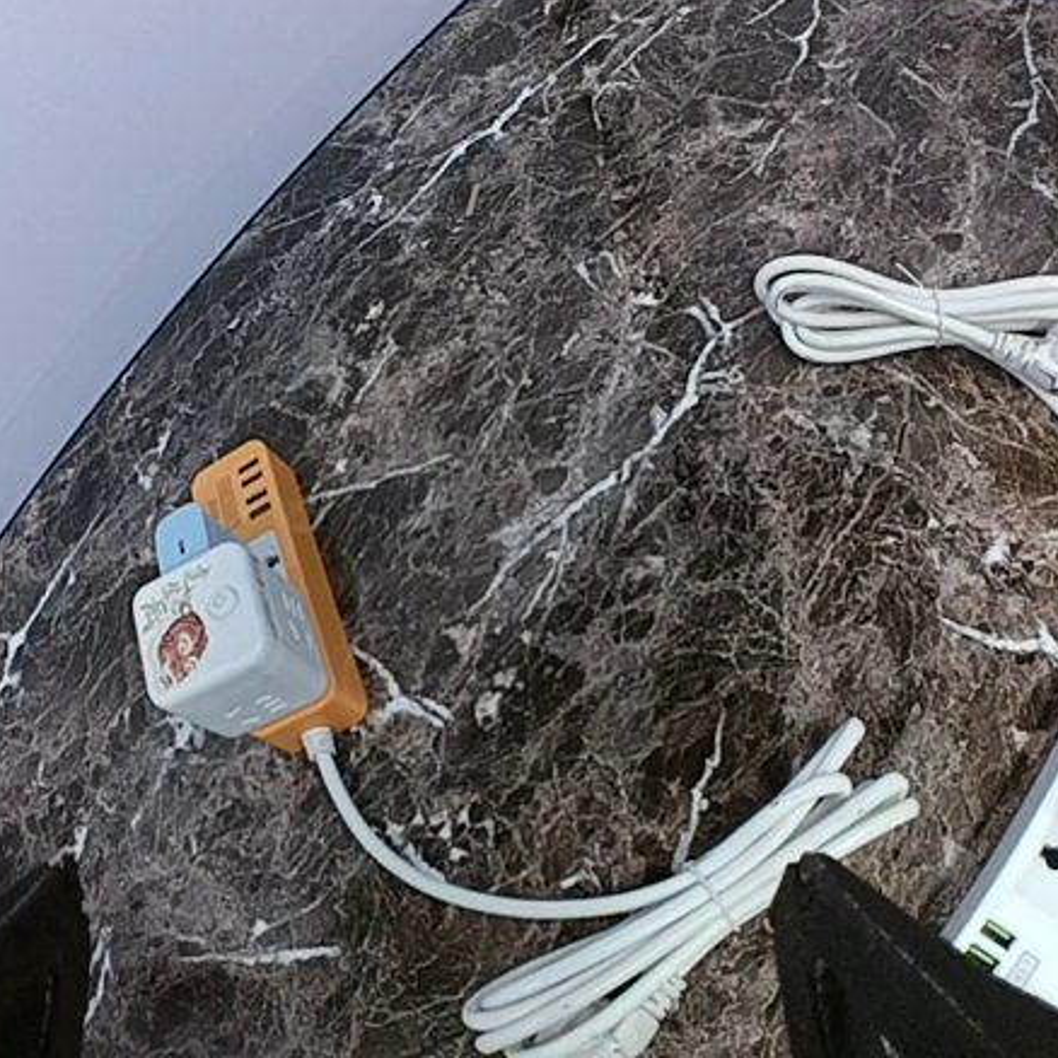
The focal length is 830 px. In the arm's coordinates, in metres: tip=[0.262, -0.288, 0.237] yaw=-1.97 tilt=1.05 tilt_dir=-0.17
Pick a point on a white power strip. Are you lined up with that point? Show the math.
White power strip: pixel (1035, 919)
Going straight down, the gripper lands at: (648, 939)
Offset right in the image ≈ 0.131 m
Offset up in the image ≈ -0.018 m (measured in the arm's xy plane; from this camera angle, the point appears above the landing spot)
Image right, in the arm's axes = (cos(yaw), sin(yaw)) = (cos(-1.97), sin(-1.97)) = (-0.389, -0.921)
Image up, in the arm's axes = (-sin(yaw), cos(yaw)) = (0.921, -0.389)
Move = offset right × image right + offset up × image up = 0.131 × (-0.389, -0.921) + (-0.018) × (0.921, -0.389) = (-0.068, -0.114) m
Target = tip + move = (0.262, -0.288) + (-0.068, -0.114) = (0.194, -0.402) m
Length of the move = √((-0.068)² + (-0.114)²) = 0.133 m
Lined up (within 0.02 m)? 0.133 ≥ 0.02, so no
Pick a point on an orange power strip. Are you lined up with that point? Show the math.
Orange power strip: pixel (252, 491)
Going straight down, the gripper lands at: (648, 939)
Offset right in the image ≈ -0.174 m
Offset up in the image ≈ 0.221 m
Image right, in the arm's axes = (cos(yaw), sin(yaw)) = (cos(-1.97), sin(-1.97)) = (-0.389, -0.921)
Image up, in the arm's axes = (-sin(yaw), cos(yaw)) = (0.921, -0.389)
Move = offset right × image right + offset up × image up = -0.174 × (-0.389, -0.921) + 0.221 × (0.921, -0.389) = (0.271, 0.074) m
Target = tip + move = (0.262, -0.288) + (0.271, 0.074) = (0.533, -0.214) m
Length of the move = √(0.271² + 0.074²) = 0.281 m
Lined up (within 0.02 m)? 0.281 ≥ 0.02, so no
